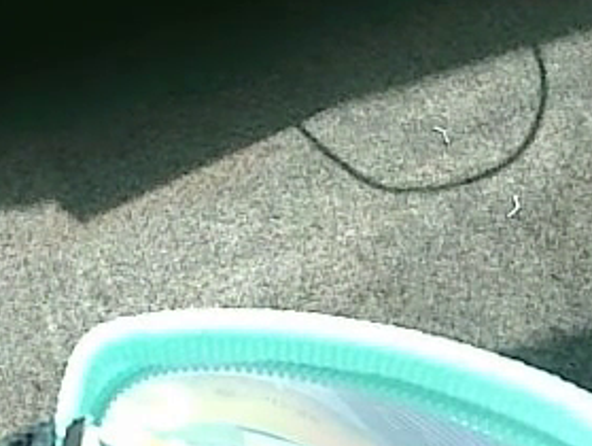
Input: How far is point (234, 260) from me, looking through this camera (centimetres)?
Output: 25.2 centimeters
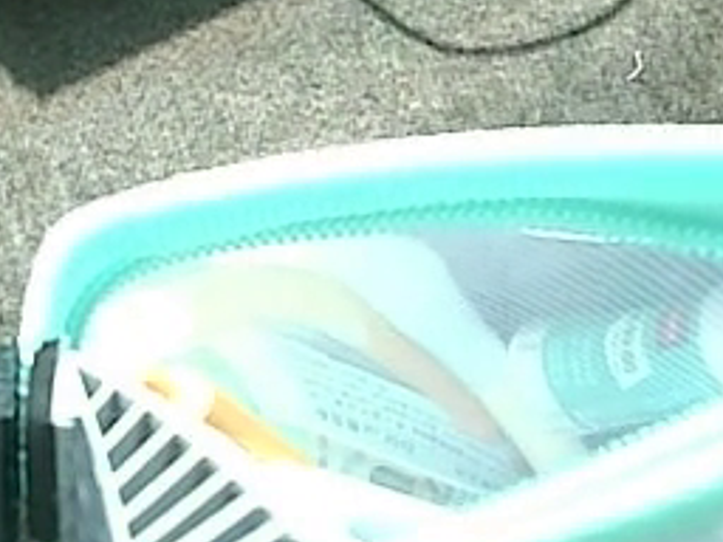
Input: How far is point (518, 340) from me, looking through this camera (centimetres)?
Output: 16.6 centimeters
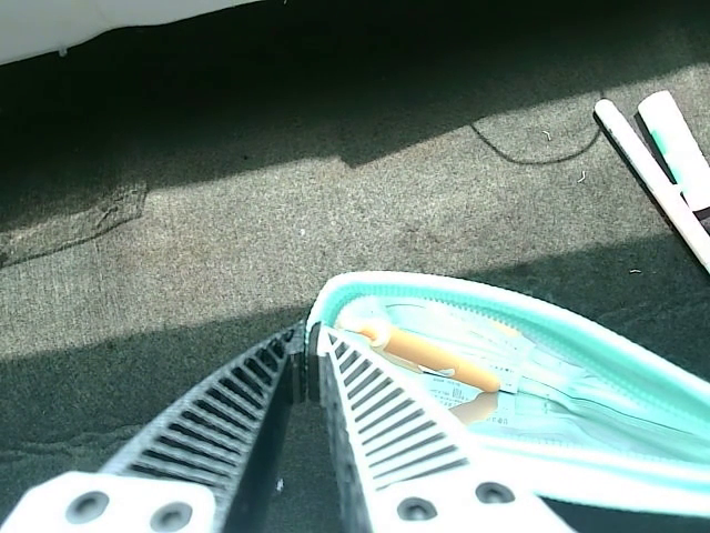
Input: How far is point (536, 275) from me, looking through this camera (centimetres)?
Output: 25.8 centimeters
